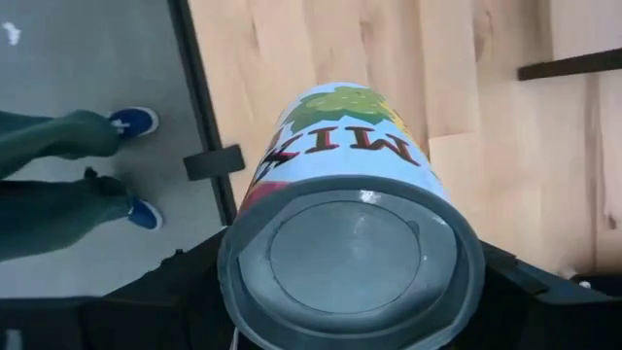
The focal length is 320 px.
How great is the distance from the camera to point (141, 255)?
1307mm

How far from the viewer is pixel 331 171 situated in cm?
6.7

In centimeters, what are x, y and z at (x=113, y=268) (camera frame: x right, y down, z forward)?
(-82.8, 38.9, 133.6)

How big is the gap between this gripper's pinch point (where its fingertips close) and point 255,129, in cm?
21.3

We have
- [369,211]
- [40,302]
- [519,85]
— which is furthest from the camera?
[519,85]

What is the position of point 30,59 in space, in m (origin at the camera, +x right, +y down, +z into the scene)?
(-1.051, -0.446, 1.189)

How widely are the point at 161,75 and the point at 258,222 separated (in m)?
1.254

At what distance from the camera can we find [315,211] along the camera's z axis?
77 mm

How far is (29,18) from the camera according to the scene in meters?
1.156

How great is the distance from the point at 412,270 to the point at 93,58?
1.433 meters

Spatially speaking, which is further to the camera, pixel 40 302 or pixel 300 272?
pixel 300 272

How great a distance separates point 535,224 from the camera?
291 millimetres

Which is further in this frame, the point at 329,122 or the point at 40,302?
the point at 329,122

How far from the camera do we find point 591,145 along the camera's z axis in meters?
0.271

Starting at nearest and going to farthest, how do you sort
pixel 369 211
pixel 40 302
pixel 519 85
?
1. pixel 40 302
2. pixel 369 211
3. pixel 519 85

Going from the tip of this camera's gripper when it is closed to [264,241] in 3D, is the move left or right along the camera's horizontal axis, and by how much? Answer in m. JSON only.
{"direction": "left", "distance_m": 0.021}

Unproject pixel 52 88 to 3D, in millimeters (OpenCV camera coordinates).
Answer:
(-979, -340, 1204)

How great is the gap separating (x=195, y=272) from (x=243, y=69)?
0.257 m

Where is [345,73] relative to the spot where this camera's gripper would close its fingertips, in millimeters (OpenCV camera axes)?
(23, -111, 173)

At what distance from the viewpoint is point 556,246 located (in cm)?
29.4

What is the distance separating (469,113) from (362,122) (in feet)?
0.746

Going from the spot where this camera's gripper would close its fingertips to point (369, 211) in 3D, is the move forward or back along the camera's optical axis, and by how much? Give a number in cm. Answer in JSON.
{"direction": "back", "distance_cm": 3.2}

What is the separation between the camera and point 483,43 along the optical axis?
26.4 centimetres

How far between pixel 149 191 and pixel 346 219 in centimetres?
133.1

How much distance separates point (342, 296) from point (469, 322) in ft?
0.105

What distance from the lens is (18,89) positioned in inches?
48.06

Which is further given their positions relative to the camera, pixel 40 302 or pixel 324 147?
pixel 324 147
